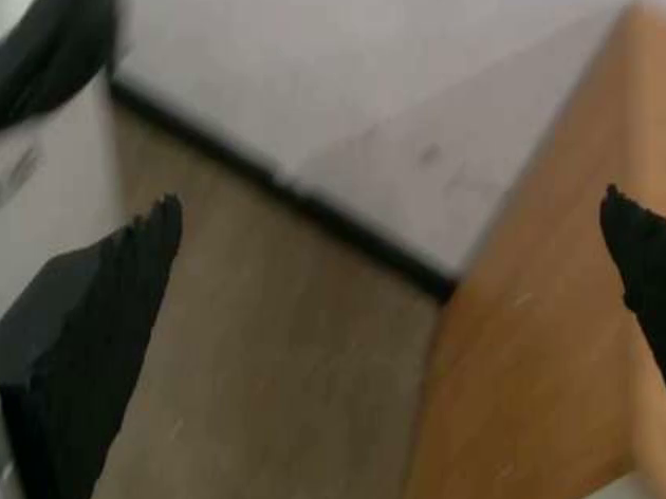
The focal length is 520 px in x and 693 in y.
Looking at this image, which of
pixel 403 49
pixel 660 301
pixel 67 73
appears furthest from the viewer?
pixel 403 49

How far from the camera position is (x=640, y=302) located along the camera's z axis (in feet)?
0.36

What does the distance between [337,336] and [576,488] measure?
1.560 feet

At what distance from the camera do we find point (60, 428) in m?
0.08

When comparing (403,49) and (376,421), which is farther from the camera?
(376,421)

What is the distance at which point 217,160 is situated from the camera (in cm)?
81.2

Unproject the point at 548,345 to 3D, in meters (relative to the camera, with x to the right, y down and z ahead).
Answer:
(0.164, 0.054, 0.389)

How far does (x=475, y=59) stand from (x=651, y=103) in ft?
0.63

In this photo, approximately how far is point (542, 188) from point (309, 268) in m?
0.38

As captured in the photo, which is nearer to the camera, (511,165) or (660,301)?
(660,301)

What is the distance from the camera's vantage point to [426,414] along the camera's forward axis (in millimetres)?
680

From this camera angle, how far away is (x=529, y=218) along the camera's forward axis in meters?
0.53

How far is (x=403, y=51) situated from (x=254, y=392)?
381mm

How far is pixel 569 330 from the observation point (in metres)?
0.36

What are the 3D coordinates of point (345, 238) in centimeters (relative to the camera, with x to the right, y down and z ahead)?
(2.0, -1.4, 80.3)

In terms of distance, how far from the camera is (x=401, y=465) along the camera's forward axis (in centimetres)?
69.4

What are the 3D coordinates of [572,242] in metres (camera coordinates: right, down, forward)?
(0.190, -0.004, 0.402)

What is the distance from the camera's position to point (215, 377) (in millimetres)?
696

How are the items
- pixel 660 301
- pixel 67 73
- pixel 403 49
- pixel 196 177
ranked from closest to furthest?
pixel 660 301 → pixel 67 73 → pixel 403 49 → pixel 196 177

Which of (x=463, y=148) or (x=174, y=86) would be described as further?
(x=174, y=86)

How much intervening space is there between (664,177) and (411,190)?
0.37 metres

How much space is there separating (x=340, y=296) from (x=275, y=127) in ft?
0.70

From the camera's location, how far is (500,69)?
0.52m
